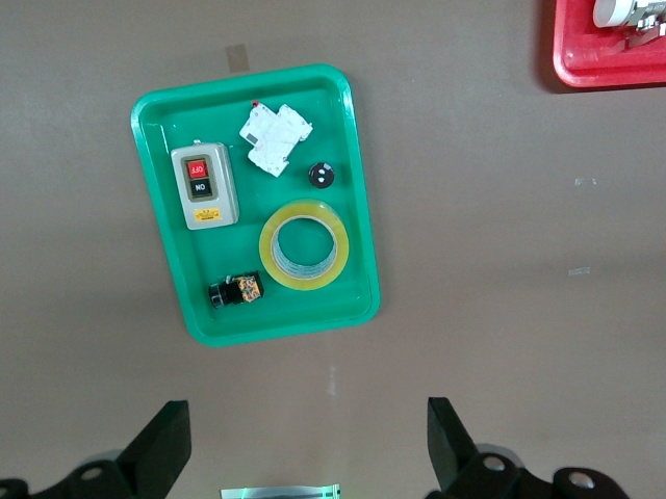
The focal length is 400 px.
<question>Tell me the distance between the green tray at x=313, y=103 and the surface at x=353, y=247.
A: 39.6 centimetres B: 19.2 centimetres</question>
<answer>B</answer>
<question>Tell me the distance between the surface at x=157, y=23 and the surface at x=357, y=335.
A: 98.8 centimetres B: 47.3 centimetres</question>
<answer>B</answer>
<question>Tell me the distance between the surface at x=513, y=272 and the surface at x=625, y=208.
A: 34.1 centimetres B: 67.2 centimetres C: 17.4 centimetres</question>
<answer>C</answer>
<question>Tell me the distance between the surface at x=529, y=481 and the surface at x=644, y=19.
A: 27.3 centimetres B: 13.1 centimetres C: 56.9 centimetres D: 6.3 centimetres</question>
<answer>C</answer>
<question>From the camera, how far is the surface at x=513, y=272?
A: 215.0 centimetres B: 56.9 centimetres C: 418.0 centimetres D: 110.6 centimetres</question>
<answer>B</answer>
